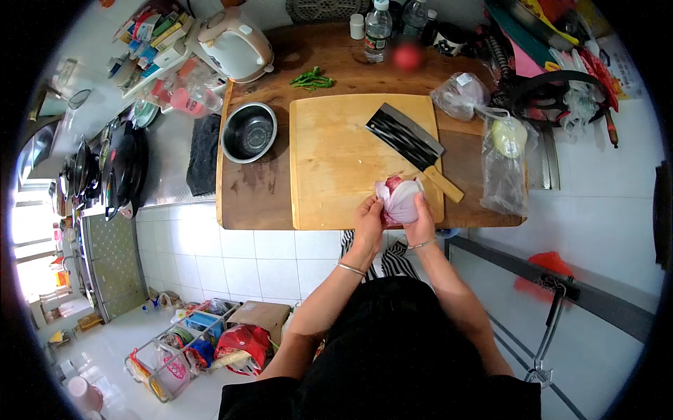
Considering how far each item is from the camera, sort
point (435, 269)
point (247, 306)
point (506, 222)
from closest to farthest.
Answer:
point (435, 269)
point (506, 222)
point (247, 306)

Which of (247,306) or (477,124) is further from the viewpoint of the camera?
(247,306)

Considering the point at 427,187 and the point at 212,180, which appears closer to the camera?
the point at 427,187

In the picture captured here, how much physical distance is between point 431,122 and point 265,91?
0.47m

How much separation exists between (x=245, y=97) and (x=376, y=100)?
38.9 centimetres

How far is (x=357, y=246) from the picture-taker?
15.07 inches

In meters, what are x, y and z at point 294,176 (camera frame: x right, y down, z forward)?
(-0.118, -0.094, 0.513)

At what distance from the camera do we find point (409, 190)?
39.1cm

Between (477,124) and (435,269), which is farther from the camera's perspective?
(477,124)

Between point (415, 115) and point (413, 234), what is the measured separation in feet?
0.98

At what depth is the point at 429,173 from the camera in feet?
1.58

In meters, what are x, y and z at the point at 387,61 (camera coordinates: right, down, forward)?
(0.132, -0.455, 0.510)

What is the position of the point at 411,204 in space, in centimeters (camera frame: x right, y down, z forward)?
(13.1, -2.0, 39.7)

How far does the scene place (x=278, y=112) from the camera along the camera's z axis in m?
0.53

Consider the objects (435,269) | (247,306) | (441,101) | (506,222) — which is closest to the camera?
(435,269)

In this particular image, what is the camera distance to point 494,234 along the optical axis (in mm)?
987

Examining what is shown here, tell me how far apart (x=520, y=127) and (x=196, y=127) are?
101.6cm

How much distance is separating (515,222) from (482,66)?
544mm

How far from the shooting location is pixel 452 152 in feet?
1.69

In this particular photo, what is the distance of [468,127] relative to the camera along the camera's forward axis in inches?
19.82

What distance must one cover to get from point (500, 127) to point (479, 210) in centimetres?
25.0

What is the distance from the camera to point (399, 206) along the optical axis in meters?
0.39

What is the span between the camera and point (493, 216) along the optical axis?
0.52m
